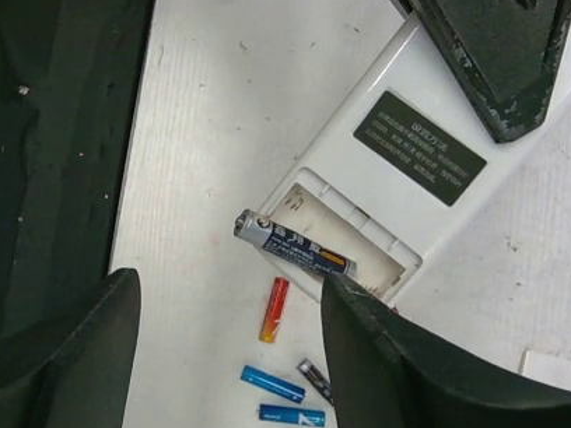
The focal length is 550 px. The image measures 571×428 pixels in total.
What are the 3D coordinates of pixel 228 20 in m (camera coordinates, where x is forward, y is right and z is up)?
(0.384, -0.040, 0.135)

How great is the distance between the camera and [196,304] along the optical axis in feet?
1.206

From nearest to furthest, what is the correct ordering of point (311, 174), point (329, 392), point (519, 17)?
point (519, 17)
point (311, 174)
point (329, 392)

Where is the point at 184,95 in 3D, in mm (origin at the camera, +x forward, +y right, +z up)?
(378, -71, 82)

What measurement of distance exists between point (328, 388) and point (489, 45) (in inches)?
10.28

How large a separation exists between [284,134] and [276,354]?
14.8 centimetres

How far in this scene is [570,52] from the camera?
15.9 centimetres

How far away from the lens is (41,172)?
36.9 cm

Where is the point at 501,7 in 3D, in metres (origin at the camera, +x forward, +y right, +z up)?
(0.152, 0.057, 0.055)

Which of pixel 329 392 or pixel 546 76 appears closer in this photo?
pixel 546 76

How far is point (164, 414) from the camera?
0.361 meters

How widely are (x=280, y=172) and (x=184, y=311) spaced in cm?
11.4

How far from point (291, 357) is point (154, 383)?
0.307 ft

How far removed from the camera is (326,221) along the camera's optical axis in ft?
0.598

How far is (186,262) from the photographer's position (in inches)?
14.55

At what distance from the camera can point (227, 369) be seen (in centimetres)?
36.5

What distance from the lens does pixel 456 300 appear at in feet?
1.232

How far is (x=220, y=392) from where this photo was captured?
1.193 ft

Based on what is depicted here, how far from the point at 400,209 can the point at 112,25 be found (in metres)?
0.291

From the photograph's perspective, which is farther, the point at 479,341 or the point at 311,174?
the point at 479,341

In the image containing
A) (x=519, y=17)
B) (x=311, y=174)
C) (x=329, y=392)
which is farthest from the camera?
(x=329, y=392)

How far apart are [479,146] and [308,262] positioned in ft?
0.203

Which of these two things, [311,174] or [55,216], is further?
[55,216]
